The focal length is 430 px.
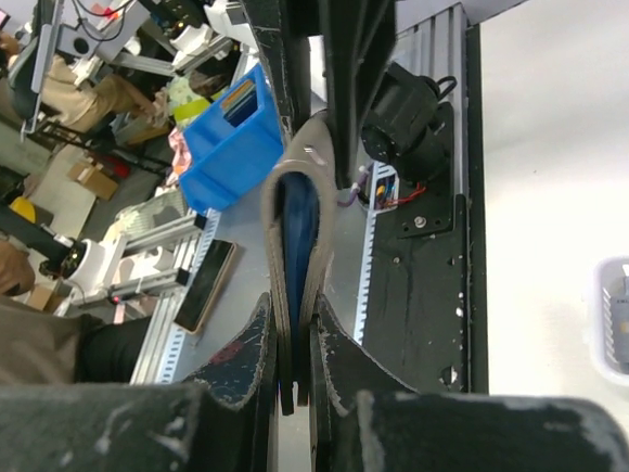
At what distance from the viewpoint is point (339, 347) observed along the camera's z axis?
0.094 m

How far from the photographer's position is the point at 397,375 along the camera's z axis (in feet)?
1.433

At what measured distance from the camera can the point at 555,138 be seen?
1.503 feet

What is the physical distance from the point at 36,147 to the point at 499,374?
225.18 inches

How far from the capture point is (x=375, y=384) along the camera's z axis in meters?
0.074

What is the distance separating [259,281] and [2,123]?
17.322ft

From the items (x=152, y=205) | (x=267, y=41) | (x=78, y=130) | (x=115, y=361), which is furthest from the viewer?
(x=78, y=130)

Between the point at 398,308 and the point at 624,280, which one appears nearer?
the point at 624,280

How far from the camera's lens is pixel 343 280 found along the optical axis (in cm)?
54.5

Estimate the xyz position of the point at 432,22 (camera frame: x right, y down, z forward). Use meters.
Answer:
(0.189, -0.343, 0.687)

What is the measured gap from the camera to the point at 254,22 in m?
0.141

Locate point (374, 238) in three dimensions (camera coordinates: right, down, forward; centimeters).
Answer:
(7.7, 0.3, 54.5)

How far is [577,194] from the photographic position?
415 millimetres

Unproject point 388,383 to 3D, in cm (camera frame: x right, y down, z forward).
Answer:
(1.3, 2.6, 7.4)

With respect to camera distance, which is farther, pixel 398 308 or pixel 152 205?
pixel 152 205

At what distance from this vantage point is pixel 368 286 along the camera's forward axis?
514 mm

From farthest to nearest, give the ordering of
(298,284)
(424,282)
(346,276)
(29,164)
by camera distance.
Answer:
1. (29,164)
2. (346,276)
3. (424,282)
4. (298,284)

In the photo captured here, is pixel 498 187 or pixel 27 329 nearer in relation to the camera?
pixel 498 187

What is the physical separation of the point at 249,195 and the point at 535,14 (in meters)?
0.509

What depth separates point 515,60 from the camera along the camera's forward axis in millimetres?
545

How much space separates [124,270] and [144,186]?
258.5 cm

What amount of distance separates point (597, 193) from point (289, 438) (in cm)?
43.2

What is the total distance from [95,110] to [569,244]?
2.887 metres
